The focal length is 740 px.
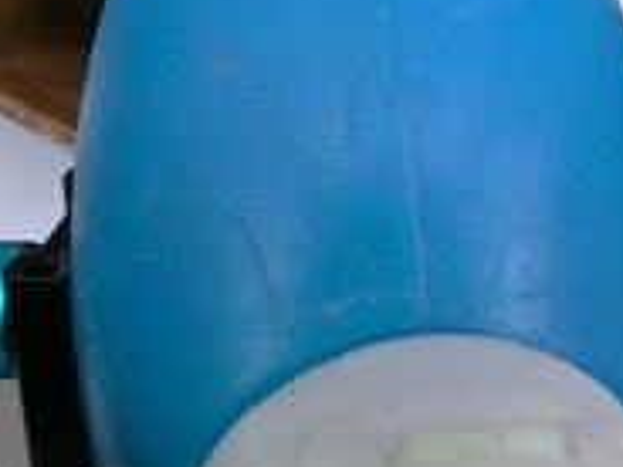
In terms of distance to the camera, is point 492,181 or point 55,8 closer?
point 492,181

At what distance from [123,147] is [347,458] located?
0.04 m

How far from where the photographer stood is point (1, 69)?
22.4 cm

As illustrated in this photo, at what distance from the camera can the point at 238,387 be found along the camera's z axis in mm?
66

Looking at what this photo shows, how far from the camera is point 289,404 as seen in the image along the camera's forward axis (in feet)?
0.21

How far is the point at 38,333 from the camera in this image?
8.5cm

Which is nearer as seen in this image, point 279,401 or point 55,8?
point 279,401

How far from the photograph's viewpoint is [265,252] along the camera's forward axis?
0.222 ft

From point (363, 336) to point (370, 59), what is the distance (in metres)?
0.03

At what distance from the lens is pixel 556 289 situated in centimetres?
6.9

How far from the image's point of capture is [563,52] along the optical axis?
7.4 cm

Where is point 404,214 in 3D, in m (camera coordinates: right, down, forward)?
(0.008, -0.002, 0.067)

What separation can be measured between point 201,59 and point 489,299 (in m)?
0.04

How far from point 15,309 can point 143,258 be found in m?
0.02

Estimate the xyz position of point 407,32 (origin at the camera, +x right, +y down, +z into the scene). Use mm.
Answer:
(9, -20, 71)

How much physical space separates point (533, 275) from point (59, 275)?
0.05 metres

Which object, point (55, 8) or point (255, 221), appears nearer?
point (255, 221)

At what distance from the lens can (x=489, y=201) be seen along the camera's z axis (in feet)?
0.23

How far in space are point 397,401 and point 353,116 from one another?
26 mm

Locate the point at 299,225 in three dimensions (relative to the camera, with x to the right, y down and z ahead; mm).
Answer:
(-1, -1, 68)

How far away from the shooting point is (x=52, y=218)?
398 millimetres
